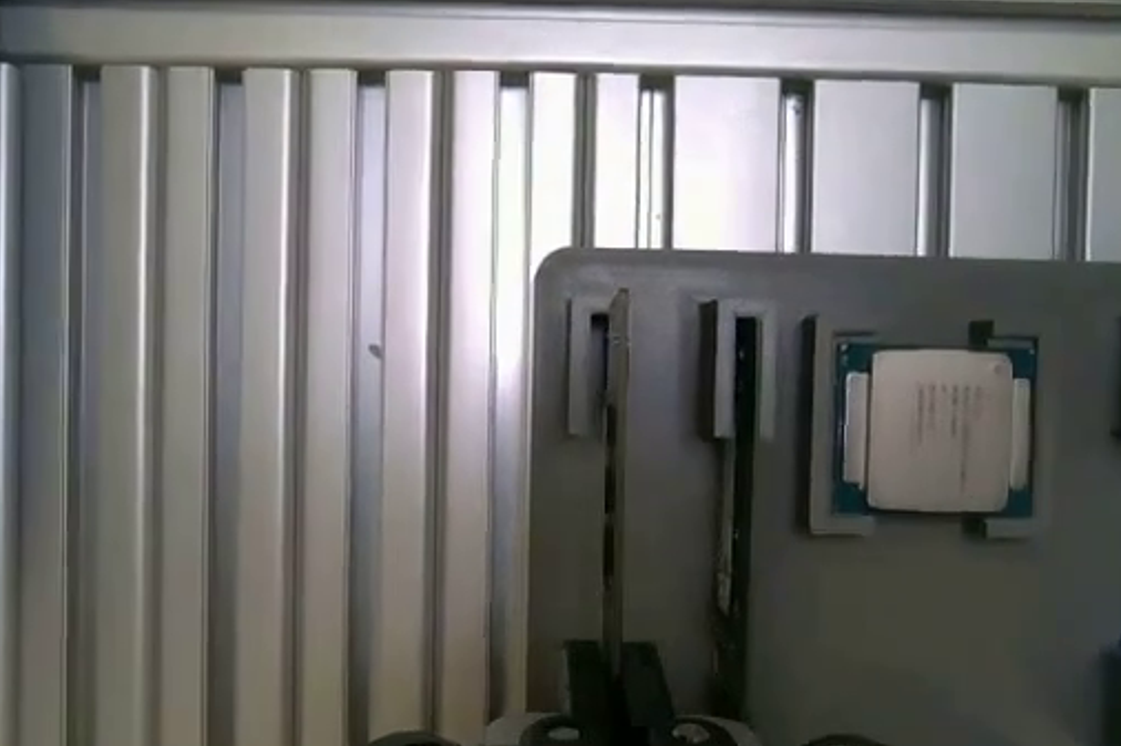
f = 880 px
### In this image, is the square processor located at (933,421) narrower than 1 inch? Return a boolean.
False

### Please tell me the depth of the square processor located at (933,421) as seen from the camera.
About 22.3 centimetres

